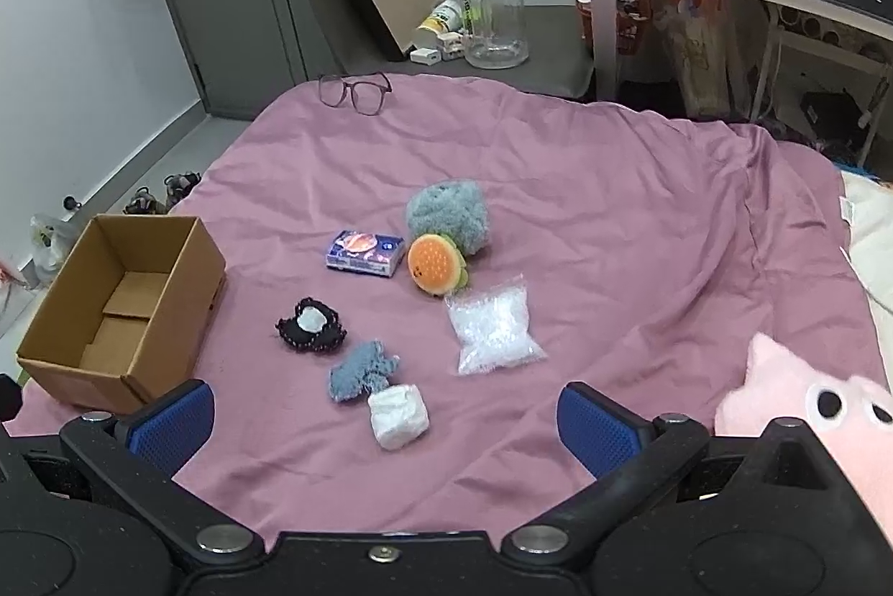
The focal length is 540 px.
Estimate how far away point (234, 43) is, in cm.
162.3
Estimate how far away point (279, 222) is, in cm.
65.2
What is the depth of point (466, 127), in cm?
71.3
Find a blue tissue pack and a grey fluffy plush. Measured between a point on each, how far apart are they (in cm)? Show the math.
Blue tissue pack: at (358, 252), depth ≈ 56.1 cm
Grey fluffy plush: at (449, 210), depth ≈ 51.4 cm
Difference across the image ≈ 9.8 cm
Depth difference = 56.1 - 51.4 = 4.7 cm
Distance = √(difference across the image² + depth difference²) = √(9.8² + 4.7²) = 10.9 cm
